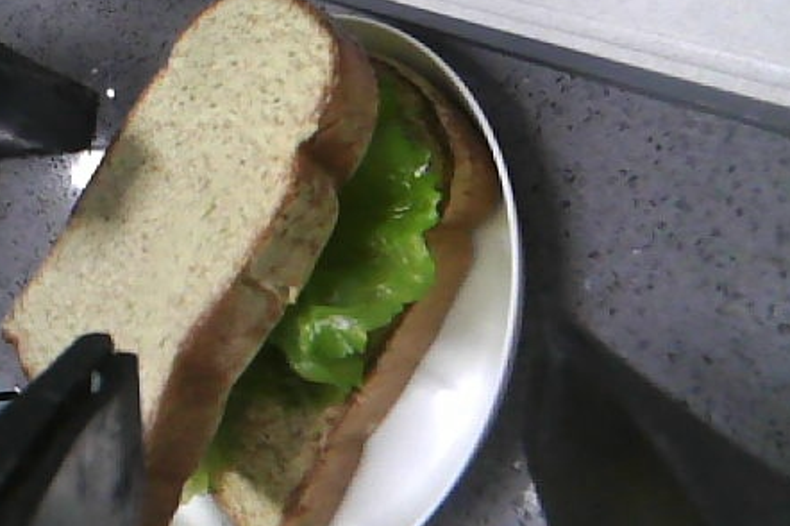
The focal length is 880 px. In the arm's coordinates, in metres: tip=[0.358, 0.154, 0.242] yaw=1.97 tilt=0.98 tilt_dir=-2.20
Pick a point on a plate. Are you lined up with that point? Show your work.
Plate: pixel (419, 449)
Going straight down, the gripper lands at: (667, 463)
Error right in the picture: about -0.064 m
Error up in the picture: about 0.008 m
Picture right, in the arm's axes = (cos(yaw), sin(yaw)) = (cos(1.97), sin(1.97)) = (-0.389, 0.921)
Picture up, in the arm's axes = (-sin(yaw), cos(yaw)) = (-0.921, -0.389)
Move = error right * picture right + error up * picture up = -0.064 * (-0.389, 0.921) + 0.008 * (-0.921, -0.389) = (0.018, -0.062) m
New position = tip + move = (0.358, 0.154) + (0.018, -0.062) = (0.376, 0.092) m
Distance to move = sqrt(0.018^2 + (-0.062)^2) = 0.065 m
Lined up (within 0.02 m)? 0.065 >= 0.02, so no
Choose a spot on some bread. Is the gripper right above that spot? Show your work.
Bread: pixel (201, 224)
Going straight down, the gripper lands at: (667, 463)
Error right in the picture: about -0.087 m
Error up in the picture: about 0.062 m
Picture right, in the arm's axes = (cos(yaw), sin(yaw)) = (cos(1.97), sin(1.97)) = (-0.389, 0.921)
Picture up, in the arm's axes = (-sin(yaw), cos(yaw)) = (-0.921, -0.389)
Move = error right * picture right + error up * picture up = -0.087 * (-0.389, 0.921) + 0.062 * (-0.921, -0.389) = (-0.023, -0.104) m
New position = tip + move = (0.358, 0.154) + (-0.023, -0.104) = (0.335, 0.050) m
Distance to move = sqrt((-0.023)^2 + (-0.104)^2) = 0.107 m
Lined up (within 0.02 m)? 0.107 >= 0.02, so no
